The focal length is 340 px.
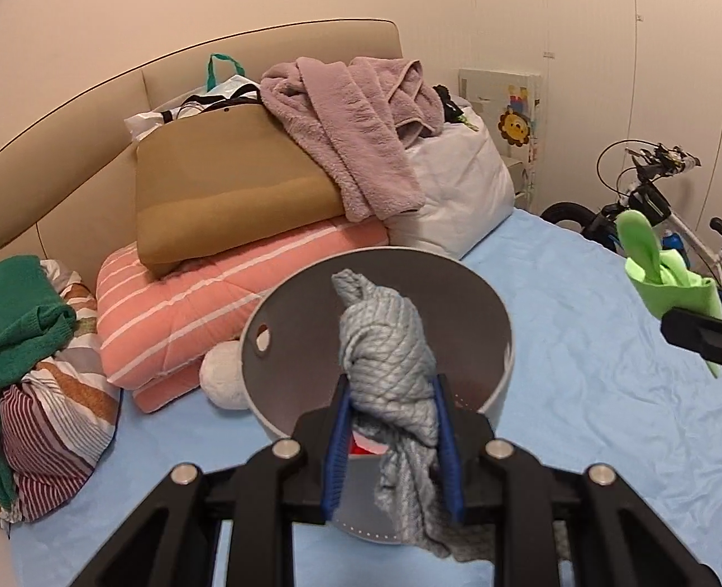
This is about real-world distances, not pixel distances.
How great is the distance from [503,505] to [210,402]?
0.614 meters

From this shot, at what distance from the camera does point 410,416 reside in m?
0.098

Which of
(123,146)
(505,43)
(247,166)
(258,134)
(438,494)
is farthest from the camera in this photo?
(505,43)

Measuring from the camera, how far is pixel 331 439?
8.6 cm

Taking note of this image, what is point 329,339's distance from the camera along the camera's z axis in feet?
1.326

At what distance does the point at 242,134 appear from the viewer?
2.006ft

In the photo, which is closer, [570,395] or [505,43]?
[570,395]

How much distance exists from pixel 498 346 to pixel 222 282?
0.449m

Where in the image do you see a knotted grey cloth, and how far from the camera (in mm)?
[386, 350], 109 mm

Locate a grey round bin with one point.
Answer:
(495,383)

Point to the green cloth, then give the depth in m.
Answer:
(665, 266), 0.111 m

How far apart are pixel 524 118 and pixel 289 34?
1.027 metres

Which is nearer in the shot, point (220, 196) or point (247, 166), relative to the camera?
point (220, 196)

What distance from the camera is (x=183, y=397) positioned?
0.580 m

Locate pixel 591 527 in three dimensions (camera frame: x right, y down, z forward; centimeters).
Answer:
(4.6, 4.9, 4.7)

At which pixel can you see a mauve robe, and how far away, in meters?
(358,121), 0.578 meters

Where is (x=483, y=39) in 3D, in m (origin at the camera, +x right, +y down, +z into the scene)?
(0.549, -1.224, 1.229)

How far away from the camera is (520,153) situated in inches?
53.32

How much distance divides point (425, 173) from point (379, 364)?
24.71 inches

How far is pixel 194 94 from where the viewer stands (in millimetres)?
705

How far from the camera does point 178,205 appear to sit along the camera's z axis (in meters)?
0.509

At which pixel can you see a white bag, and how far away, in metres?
(453, 188), 0.695 metres

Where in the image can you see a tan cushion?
[224,188]
